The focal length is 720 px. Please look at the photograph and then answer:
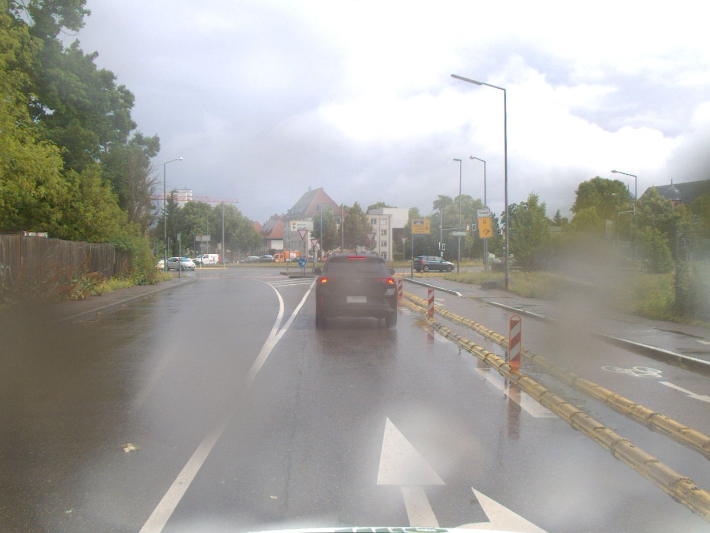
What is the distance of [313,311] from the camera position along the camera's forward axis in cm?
1470

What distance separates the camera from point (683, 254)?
17.0m

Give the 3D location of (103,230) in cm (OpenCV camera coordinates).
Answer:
(-1407, -194, 4002)

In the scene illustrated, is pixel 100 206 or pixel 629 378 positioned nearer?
pixel 629 378

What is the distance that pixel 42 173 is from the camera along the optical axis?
1372cm

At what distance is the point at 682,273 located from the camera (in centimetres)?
1705

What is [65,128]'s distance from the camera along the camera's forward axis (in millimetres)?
43938

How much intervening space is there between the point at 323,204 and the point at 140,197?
48.9 feet

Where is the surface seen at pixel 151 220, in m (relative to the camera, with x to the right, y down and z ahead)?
(-13.65, -2.93, 47.89)

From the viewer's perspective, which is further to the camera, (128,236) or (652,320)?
(128,236)

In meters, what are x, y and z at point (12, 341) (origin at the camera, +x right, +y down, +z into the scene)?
(-6.53, 1.36, 13.65)

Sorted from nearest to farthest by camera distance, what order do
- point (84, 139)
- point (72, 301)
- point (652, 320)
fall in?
point (652, 320), point (72, 301), point (84, 139)

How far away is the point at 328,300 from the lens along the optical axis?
14.7m

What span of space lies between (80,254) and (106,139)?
809 inches

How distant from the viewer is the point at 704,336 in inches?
505

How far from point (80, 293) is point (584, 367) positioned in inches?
804

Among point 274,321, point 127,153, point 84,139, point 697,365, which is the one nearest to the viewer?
point 697,365

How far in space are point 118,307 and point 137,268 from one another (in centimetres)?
1663

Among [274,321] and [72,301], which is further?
[72,301]

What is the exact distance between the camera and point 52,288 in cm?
2468

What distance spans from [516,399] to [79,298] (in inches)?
789

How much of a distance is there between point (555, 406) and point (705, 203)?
11.4m

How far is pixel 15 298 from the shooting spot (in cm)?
2077
